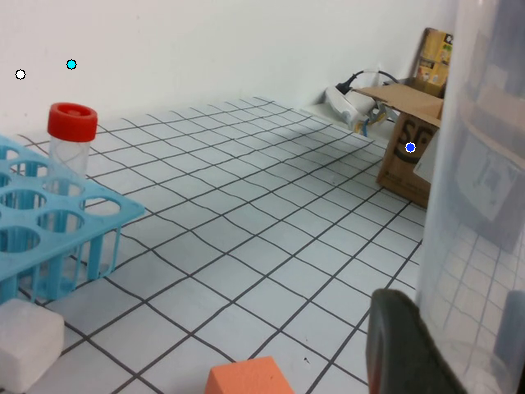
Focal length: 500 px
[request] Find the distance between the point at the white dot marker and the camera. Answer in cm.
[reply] 48.8 cm
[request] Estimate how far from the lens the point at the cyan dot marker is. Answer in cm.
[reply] 54.0 cm
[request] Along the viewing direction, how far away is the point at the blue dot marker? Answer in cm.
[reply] 59.7 cm
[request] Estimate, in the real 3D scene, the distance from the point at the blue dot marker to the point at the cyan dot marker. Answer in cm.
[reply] 39.4 cm
